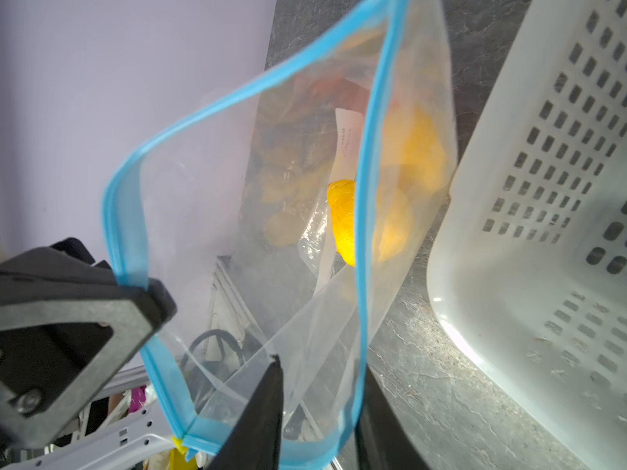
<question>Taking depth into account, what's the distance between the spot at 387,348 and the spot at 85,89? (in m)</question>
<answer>0.570 m.</answer>
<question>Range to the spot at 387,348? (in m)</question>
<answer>0.287 m.</answer>
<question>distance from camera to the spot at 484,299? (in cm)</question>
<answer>12.2 cm.</answer>
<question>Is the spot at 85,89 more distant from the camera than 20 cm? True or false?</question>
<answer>True.</answer>
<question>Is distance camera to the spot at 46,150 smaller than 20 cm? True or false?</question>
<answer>False.</answer>
